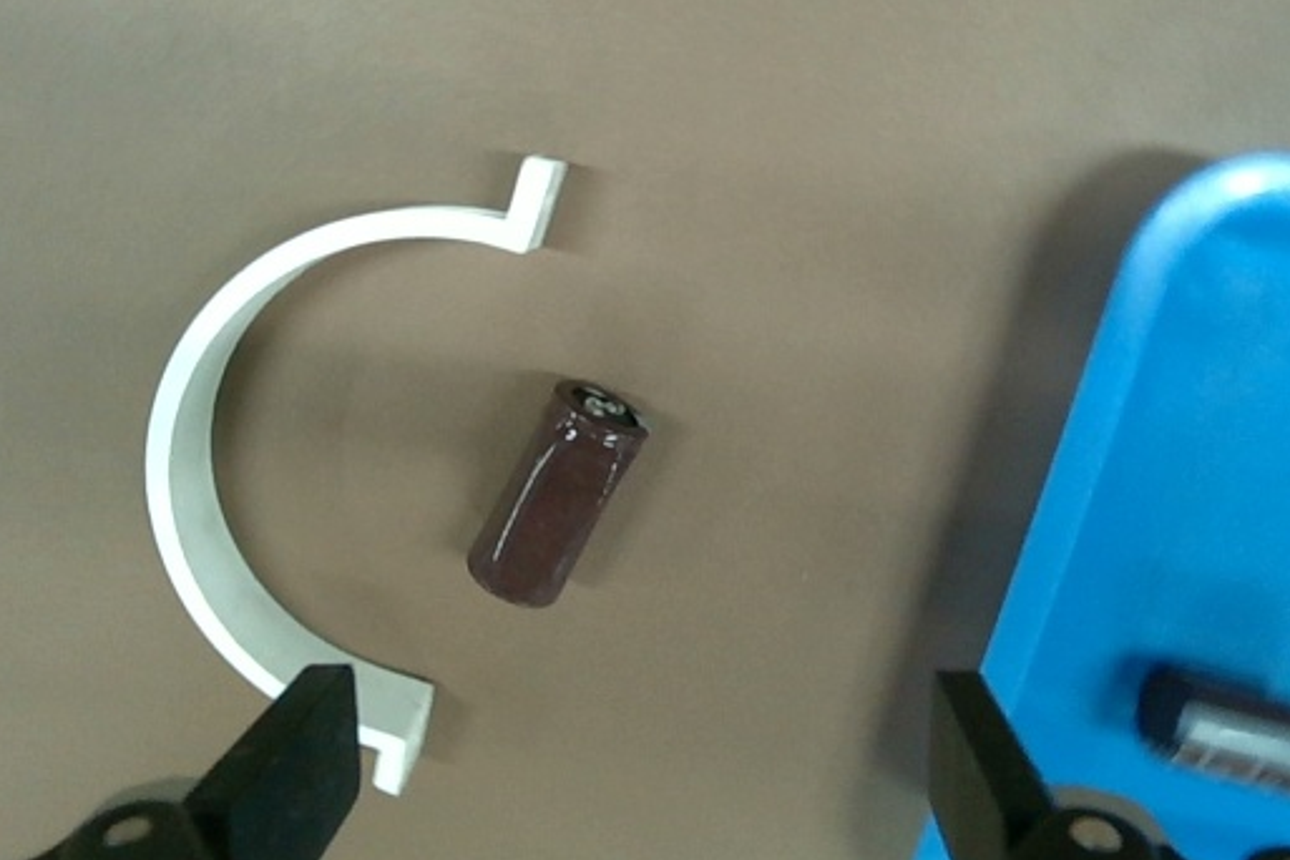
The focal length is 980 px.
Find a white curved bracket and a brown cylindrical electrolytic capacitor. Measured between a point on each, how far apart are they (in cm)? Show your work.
White curved bracket: pixel (262, 642), depth ≈ 29.2 cm
Brown cylindrical electrolytic capacitor: pixel (587, 441), depth ≈ 26.8 cm
Gap across the image ≈ 11.9 cm
Depth gap = 29.2 − 26.8 = 2.4 cm
Total distance = √(gap across the image² + depth gap²) = √(11.9² + 2.4²) = 12.1 cm
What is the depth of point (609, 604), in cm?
30.9
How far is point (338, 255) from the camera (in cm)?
28.0
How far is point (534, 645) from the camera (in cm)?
31.3
